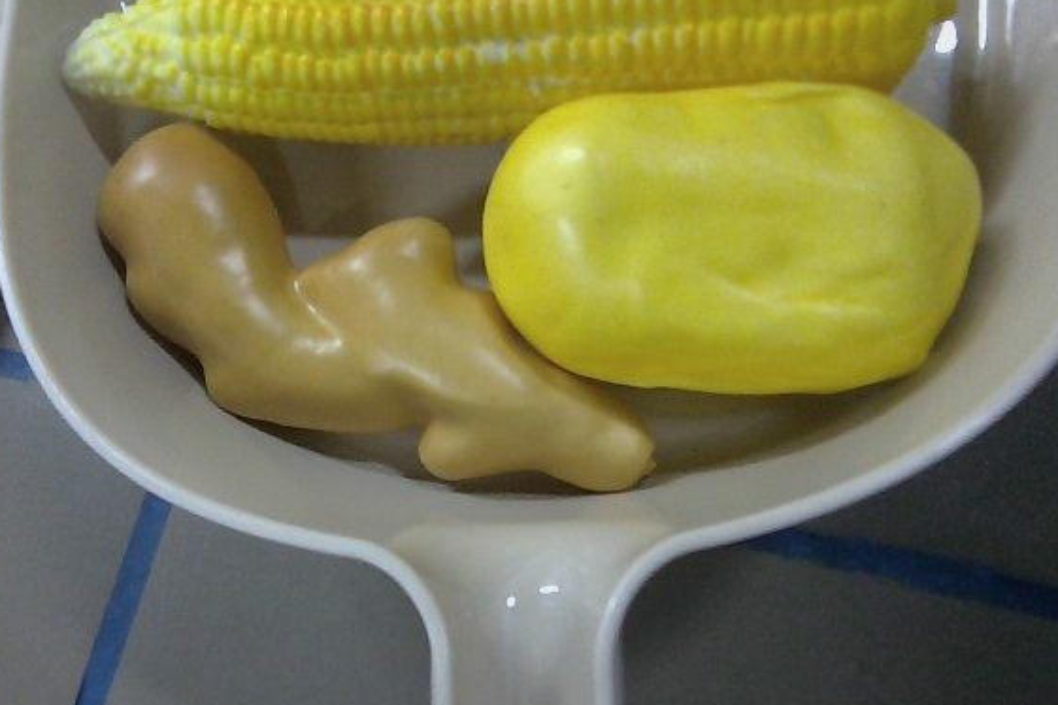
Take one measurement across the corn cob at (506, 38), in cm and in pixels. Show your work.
Real size ~ 16.8 cm
Edge pixels: (78, 38), (925, 38)
Size in pixels = 925 - 78 = 847 px
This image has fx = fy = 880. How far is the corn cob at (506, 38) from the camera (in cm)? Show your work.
Distance = focal length * real size / size in pixels = 880 * 16.8 / 847 = 17.5 cm
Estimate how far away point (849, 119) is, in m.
0.148
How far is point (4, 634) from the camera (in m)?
0.262
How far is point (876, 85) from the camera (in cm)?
15.9
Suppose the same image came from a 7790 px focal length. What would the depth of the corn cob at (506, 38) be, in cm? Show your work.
Distance = focal length * real size / size in pixels = 7790 * 16.8 / 847 = 154.5 cm
